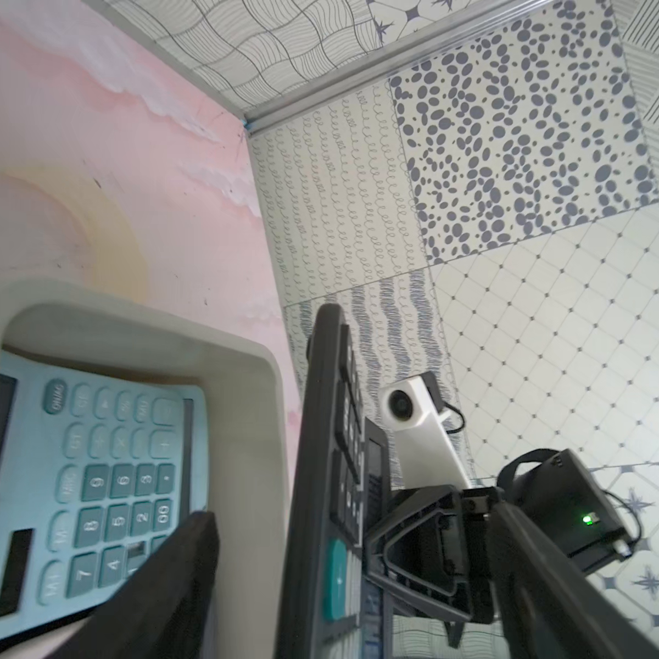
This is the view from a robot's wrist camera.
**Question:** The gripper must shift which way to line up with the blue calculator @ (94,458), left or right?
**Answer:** Left

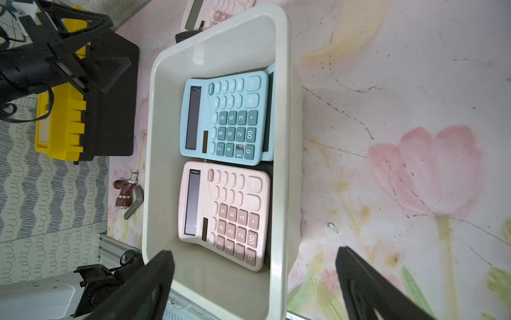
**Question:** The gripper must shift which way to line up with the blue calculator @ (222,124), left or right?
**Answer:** Left

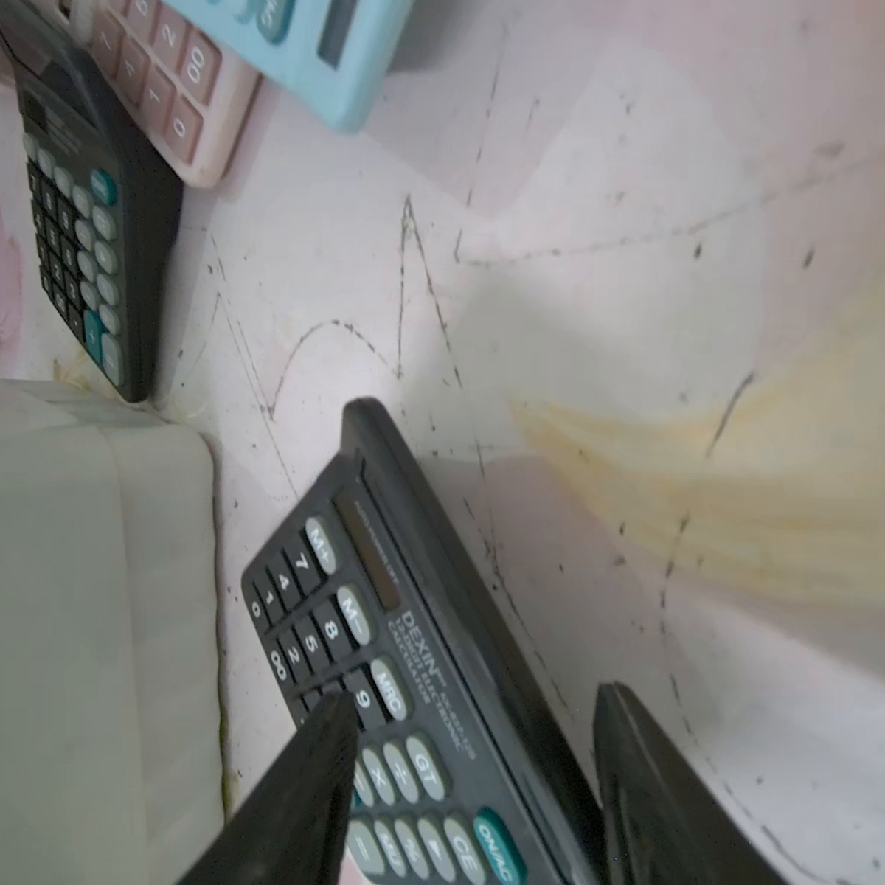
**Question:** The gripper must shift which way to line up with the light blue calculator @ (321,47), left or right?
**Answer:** Left

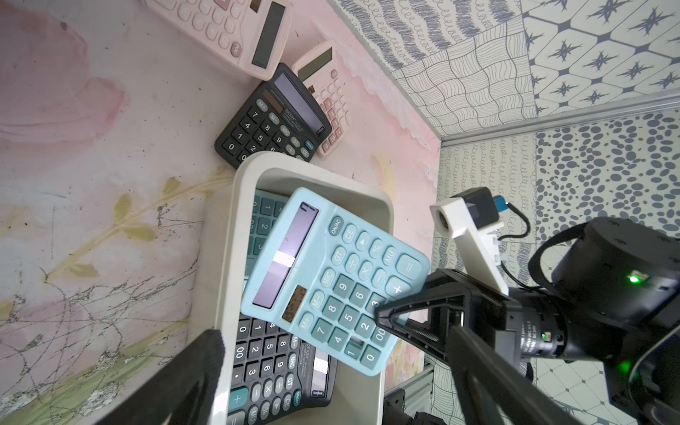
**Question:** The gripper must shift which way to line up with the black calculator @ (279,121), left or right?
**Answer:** Left

